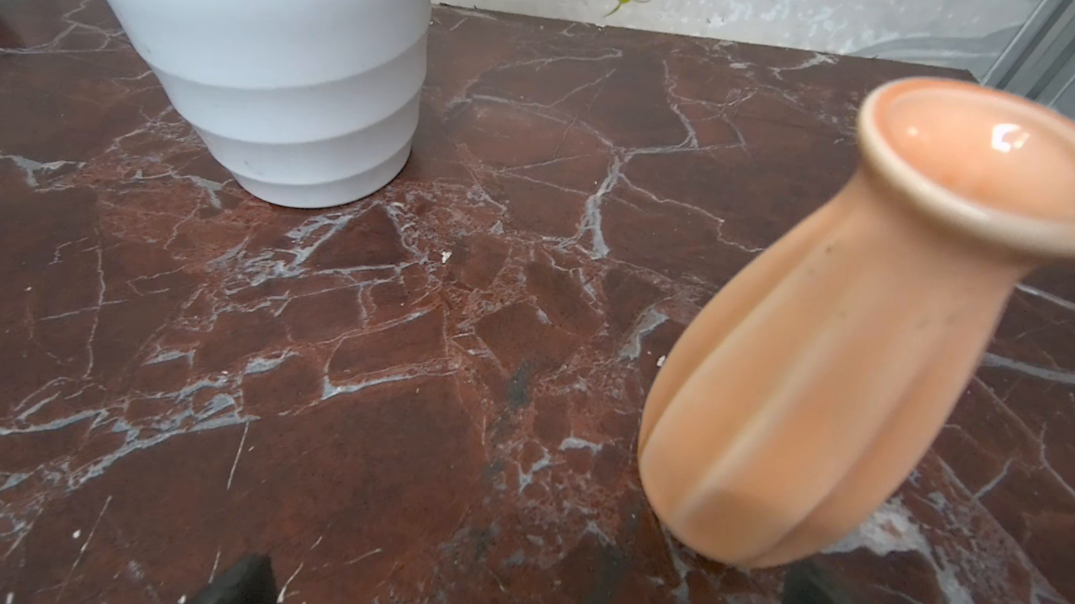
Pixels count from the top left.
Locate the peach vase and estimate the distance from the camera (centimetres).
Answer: (861, 341), 9.1 cm
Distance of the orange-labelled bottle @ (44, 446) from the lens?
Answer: Not in the image.
